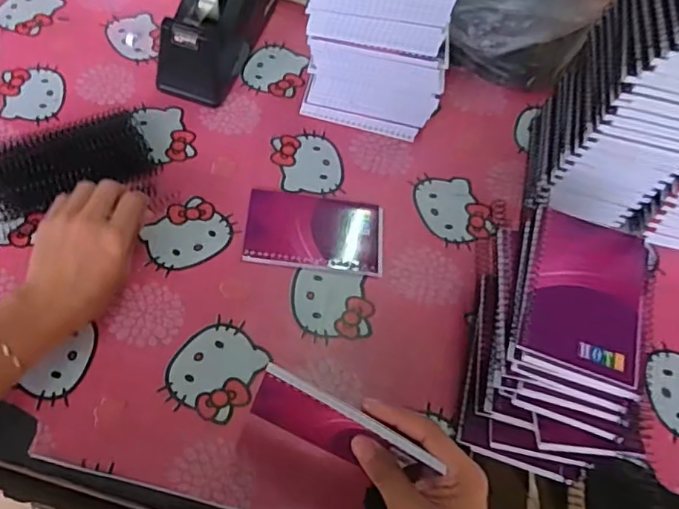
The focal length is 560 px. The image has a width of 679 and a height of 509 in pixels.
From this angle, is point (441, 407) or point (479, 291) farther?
point (479, 291)

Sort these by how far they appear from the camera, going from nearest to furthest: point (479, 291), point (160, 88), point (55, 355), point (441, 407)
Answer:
1. point (55, 355)
2. point (441, 407)
3. point (479, 291)
4. point (160, 88)

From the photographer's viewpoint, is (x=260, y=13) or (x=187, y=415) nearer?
(x=187, y=415)

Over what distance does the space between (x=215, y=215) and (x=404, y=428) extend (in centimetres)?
28.3

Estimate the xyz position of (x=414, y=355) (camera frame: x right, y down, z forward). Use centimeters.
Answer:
(6.3, 8.9, 50.7)

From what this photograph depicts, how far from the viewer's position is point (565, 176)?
57.0 centimetres

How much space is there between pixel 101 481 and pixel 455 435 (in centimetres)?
28.8

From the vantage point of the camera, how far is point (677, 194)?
0.56 m

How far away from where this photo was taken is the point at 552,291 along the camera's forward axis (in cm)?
43.2

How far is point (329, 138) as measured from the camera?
0.62 m

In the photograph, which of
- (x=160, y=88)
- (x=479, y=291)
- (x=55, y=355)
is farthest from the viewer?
(x=160, y=88)

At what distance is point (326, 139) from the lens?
2.032 feet

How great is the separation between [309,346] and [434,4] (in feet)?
1.09

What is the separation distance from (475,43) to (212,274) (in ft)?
1.35

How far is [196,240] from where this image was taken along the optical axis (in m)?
0.53

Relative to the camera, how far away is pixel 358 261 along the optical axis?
0.54 metres

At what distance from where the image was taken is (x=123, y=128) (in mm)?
568

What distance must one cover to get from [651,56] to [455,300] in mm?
241

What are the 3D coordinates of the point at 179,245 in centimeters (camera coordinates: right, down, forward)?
(-15.5, -0.8, 51.8)

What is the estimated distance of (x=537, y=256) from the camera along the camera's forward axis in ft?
1.51

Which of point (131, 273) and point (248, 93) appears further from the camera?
point (248, 93)

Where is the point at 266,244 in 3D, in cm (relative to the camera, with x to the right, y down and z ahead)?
(-7.3, -1.0, 53.2)

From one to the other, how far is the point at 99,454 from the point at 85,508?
4.5 cm
